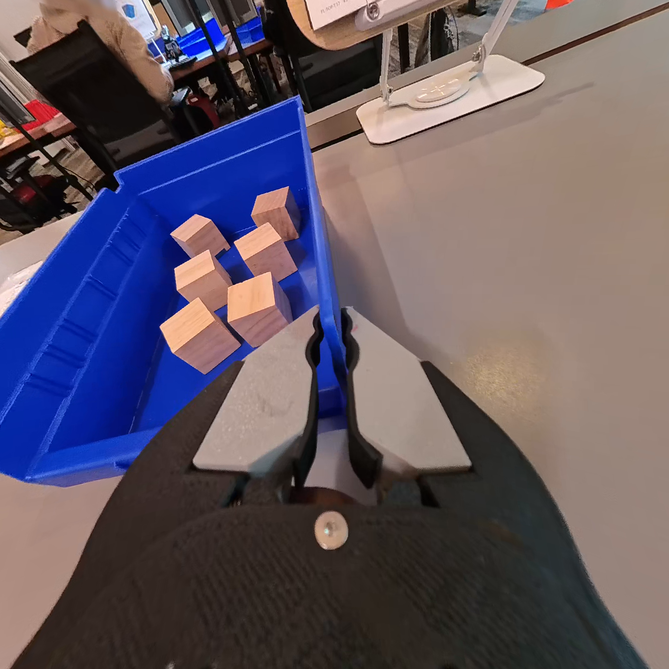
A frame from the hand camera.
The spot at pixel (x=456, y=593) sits 0.043 m from the camera.
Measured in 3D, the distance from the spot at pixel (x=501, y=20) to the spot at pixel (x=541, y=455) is 0.496 m.
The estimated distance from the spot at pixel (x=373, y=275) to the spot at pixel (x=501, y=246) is 0.106 m.
